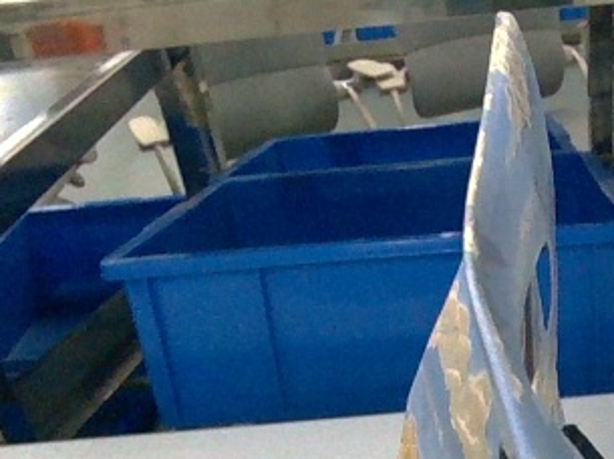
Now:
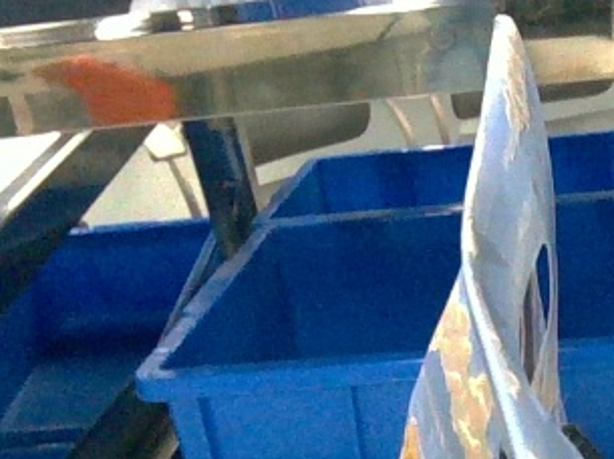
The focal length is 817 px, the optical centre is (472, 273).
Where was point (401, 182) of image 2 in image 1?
[350, 152]
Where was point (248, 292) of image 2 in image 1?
[201, 226]
